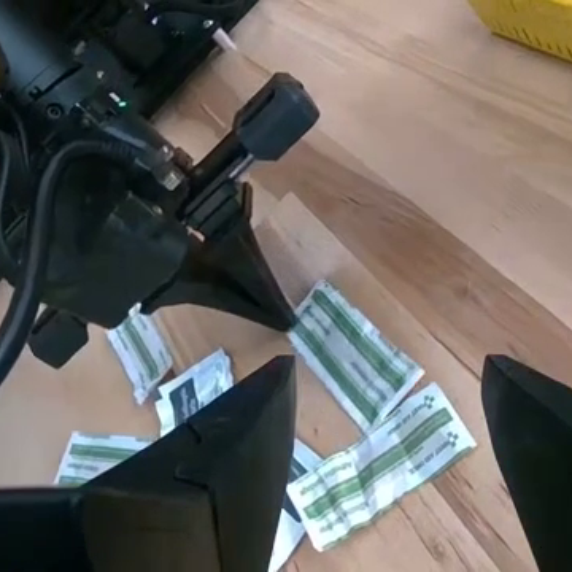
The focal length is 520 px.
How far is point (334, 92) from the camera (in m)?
0.36
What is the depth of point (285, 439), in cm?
9.1
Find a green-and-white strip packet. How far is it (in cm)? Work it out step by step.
Position in the image: (364, 477)
Endpoints: (302, 521), (456, 413)
Size in pixels = sqrt((456 - 302)**2 + (521 - 413)**2) = 188 px
Real size ~ 8.7 cm
Depth = focal length * real size / size in pixels = 520 * 8.7 / 188 = 24.1 cm
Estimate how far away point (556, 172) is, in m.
0.25
